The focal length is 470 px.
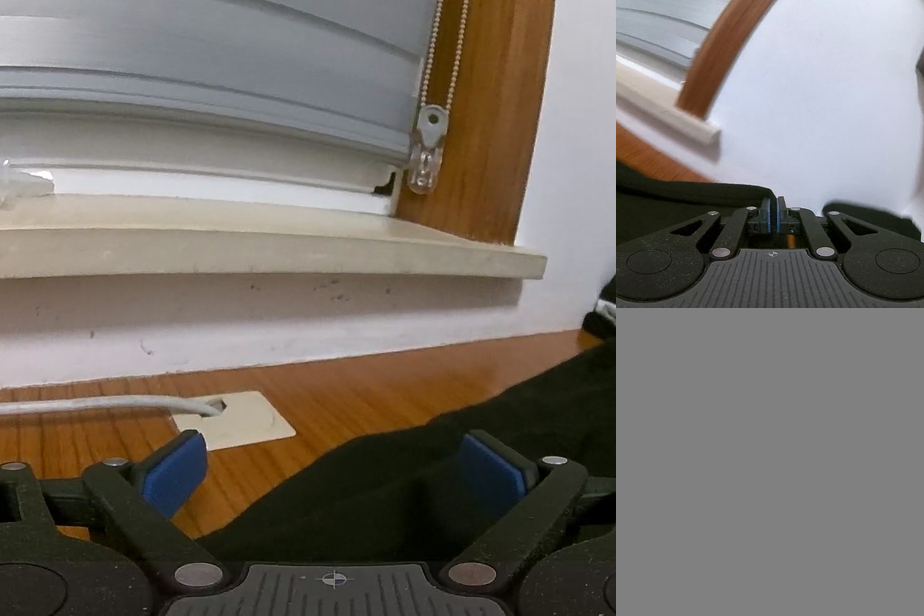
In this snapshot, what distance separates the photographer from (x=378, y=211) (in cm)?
48.5

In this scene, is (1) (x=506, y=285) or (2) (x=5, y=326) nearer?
(2) (x=5, y=326)

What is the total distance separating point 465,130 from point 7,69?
399 mm

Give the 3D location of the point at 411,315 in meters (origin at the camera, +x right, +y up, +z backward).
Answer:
(0.096, -0.008, -0.431)

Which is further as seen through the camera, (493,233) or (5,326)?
(493,233)

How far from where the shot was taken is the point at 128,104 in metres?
0.300

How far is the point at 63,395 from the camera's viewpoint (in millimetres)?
263

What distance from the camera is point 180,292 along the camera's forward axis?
30.6 cm

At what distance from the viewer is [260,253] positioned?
0.926 ft

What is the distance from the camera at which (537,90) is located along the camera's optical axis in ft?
1.313

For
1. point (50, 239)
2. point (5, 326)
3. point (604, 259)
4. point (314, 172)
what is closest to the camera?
point (50, 239)

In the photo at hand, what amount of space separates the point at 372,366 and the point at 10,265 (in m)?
0.287

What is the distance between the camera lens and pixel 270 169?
0.404 m

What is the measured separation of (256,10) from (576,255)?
510 mm

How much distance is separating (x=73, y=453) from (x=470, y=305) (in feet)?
1.307

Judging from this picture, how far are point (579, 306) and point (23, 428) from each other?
2.298ft

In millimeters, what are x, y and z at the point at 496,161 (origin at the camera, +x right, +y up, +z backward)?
(178, 141, -408)

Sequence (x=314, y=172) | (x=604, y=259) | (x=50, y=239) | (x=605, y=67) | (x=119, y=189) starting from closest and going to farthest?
(x=50, y=239) < (x=119, y=189) < (x=314, y=172) < (x=605, y=67) < (x=604, y=259)

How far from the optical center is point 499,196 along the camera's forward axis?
0.424m

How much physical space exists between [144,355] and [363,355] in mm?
192

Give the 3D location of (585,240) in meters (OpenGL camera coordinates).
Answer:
(0.390, 0.099, -0.578)

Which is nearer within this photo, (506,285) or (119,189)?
(119,189)

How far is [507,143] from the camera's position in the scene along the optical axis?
1.331 feet
